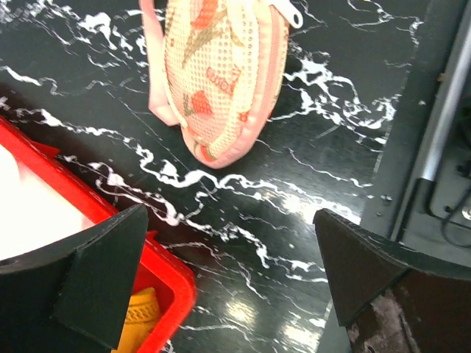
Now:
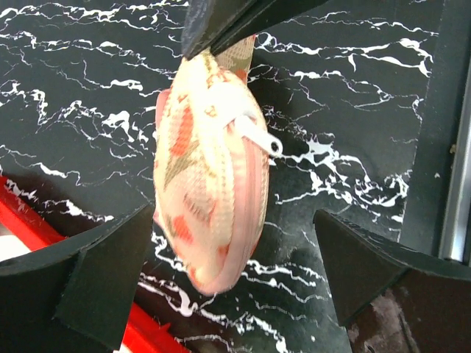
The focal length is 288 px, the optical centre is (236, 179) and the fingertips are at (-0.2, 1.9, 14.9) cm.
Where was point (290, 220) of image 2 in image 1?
[278, 138]
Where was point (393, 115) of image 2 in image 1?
[390, 37]
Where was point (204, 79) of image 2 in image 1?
out of view
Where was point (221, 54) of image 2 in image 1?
out of view
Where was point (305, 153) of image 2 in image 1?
[298, 71]
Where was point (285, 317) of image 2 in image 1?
[268, 227]
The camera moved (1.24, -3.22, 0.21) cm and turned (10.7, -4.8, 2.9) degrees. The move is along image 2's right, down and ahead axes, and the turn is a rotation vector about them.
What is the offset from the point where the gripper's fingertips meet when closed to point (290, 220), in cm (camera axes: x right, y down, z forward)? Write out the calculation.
Same point in image 1: (278, 138)
Lens distortion: small
Without the rotation = (278, 138) rotated by (-10.7, 4.8, -2.9) degrees = (302, 189)
Disparity in y = 189 - 220 = -31 px
Pixels from centre = 189 - 179 = 10 px
Depth = (focal length · move down - pixels from centre · move ahead) / disparity = (288 · (-3.22) - 10 · 0.21) / (-31) = (-927.36 - 2.1) / (-31) = -929.46 / (-31) = 30.0 cm
Right of the camera = (x - centre x) · depth / focal length = (290 - 236) · 30.0 / 288 = 5.6 cm
Down from the camera = (y - centre y) · depth / focal length = (220 - 179) · 30.0 / 288 = 4.3 cm
Offset = (right, down, depth) - fingertips = (5.6, 4.3, 30.0) - (-0.2, 1.9, 14.9) = (5.8, 2.4, 15.1) cm
Between the fingers? no
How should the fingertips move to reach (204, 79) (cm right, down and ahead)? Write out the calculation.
Same point in image 1: out of view, so can't triangulate
Depth by eye ≈ 13.2 cm
Right of the camera = (x - centre x) · depth / focal length = (204 - 236) · 13.2 / 288 = -1.5 cm
Down from the camera = (y - centre y) · depth / focal length = (79 - 179) · 13.2 / 288 = -4.6 cm
Offset = (right, down, depth) - fingertips = (-1.5, -4.6, 13.2) - (-0.2, 1.9, 14.9) = (-1.3, -6.5, -1.7) cm
Between the fingers? no
